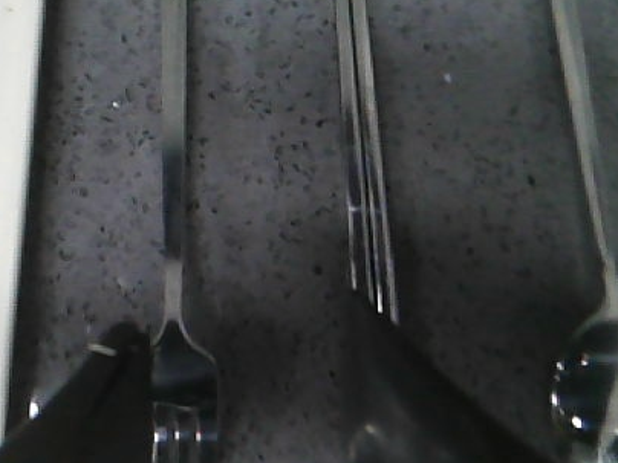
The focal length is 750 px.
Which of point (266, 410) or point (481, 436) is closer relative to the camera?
point (481, 436)

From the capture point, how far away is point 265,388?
211 mm

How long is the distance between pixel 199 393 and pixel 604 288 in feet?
0.386

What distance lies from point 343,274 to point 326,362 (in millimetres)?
25

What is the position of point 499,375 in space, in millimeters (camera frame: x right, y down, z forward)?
(52, 39, 220)

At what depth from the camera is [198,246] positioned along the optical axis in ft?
0.690

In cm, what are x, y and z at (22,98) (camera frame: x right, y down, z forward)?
(-7.8, -3.6, 19.8)

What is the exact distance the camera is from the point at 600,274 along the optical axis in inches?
8.89

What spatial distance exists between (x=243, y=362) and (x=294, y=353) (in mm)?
14

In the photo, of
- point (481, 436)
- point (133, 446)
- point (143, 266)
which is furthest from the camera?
point (143, 266)

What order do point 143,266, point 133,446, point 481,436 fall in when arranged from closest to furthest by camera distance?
point 481,436, point 133,446, point 143,266

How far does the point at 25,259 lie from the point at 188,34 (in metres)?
0.079

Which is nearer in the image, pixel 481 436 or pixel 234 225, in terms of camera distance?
pixel 481 436

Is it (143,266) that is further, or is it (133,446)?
(143,266)

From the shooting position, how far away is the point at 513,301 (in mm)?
222

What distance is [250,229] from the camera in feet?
0.698

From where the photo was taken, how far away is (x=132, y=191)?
0.684ft

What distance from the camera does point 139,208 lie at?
209 mm

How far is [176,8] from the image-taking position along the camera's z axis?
0.696 ft

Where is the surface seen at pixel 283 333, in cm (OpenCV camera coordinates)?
(-0.7, 2.8, 21.2)

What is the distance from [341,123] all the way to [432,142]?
27 mm

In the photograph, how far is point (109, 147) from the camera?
0.683ft

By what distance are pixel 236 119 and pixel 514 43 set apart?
86 millimetres
